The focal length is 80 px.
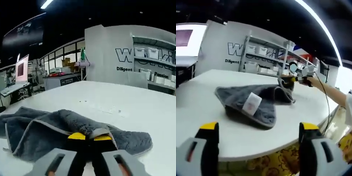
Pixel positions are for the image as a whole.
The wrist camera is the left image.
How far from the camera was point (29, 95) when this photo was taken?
0.653 metres

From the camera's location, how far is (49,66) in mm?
5229

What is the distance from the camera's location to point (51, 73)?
8.562 ft

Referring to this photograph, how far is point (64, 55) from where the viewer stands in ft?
13.725

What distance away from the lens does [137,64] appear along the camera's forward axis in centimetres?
192.3

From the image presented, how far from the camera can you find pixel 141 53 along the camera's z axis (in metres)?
1.406

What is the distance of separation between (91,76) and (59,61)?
2.835 meters

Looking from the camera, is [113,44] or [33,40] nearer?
[33,40]

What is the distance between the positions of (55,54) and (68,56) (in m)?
1.265

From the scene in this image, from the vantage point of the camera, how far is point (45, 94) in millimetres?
615

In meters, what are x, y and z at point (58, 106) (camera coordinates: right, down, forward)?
(-0.165, 0.104, 0.405)

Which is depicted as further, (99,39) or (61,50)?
(61,50)

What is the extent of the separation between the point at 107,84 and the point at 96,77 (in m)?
1.969

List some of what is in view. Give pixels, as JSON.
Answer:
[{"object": "towel", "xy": [45, 128]}]

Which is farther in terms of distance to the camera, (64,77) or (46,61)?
(46,61)

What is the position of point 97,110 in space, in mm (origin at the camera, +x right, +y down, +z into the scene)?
(47, 108, 362)

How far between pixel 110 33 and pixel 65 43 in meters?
2.718
